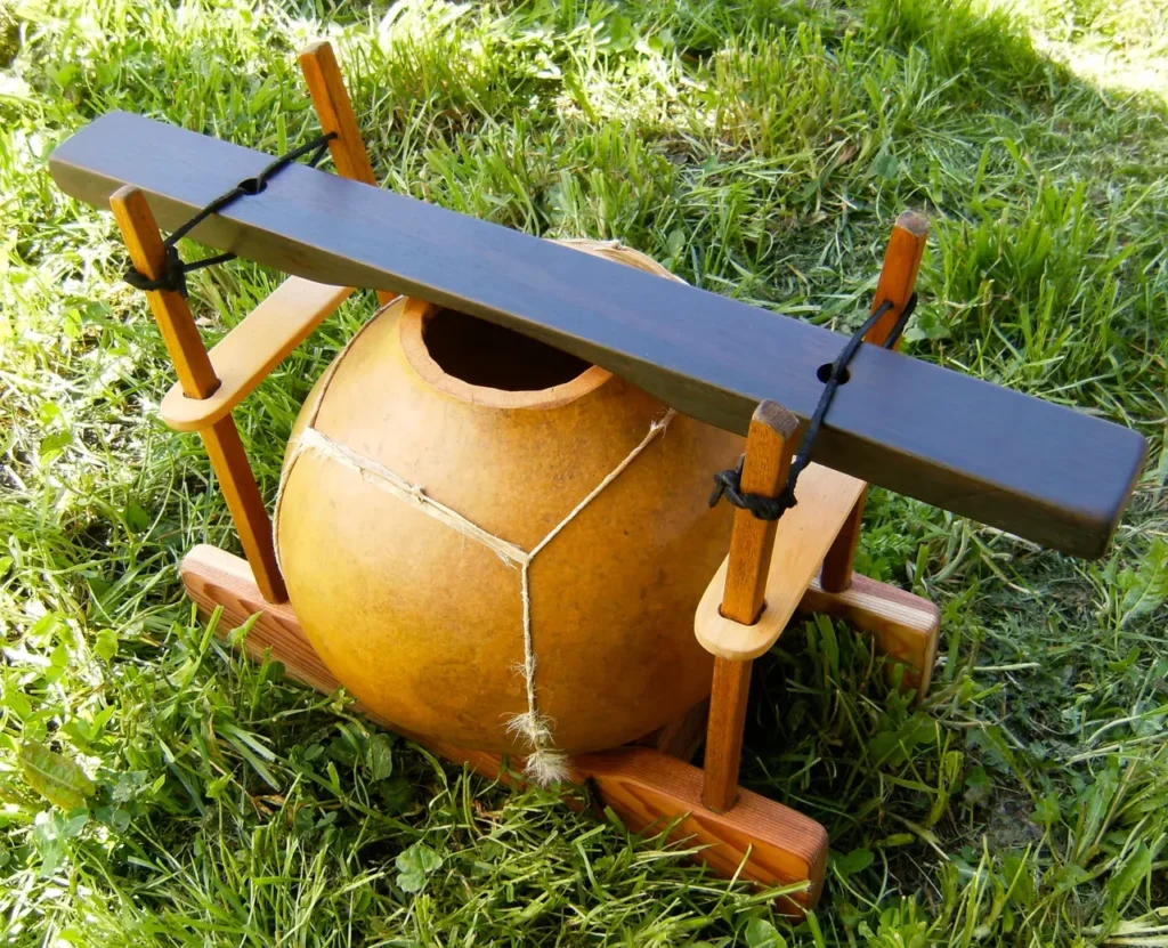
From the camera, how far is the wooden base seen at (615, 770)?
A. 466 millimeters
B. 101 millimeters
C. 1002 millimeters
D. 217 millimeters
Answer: C.
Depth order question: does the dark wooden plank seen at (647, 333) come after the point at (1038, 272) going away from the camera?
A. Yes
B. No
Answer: B.
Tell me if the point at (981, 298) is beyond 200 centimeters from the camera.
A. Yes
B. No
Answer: B.
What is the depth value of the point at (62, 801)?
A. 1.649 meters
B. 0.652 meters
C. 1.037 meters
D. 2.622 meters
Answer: C.
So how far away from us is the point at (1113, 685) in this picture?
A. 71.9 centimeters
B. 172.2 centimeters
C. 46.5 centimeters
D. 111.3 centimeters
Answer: D.
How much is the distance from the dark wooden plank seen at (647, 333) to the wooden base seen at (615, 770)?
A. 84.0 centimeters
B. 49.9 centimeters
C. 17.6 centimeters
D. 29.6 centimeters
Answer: D.
